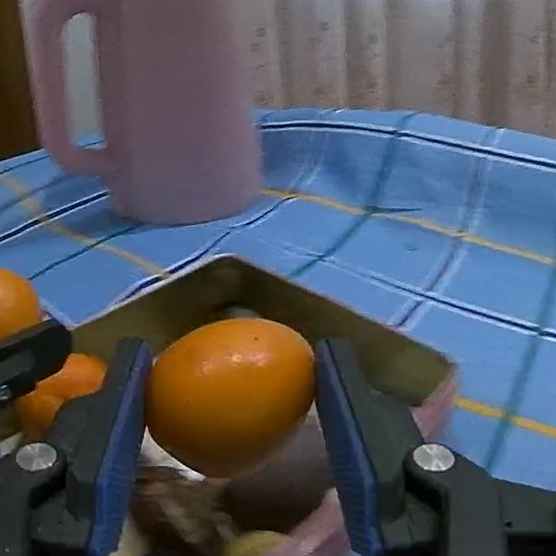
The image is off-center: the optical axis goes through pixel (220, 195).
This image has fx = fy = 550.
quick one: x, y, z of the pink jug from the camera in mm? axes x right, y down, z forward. (-37, -44, 426)
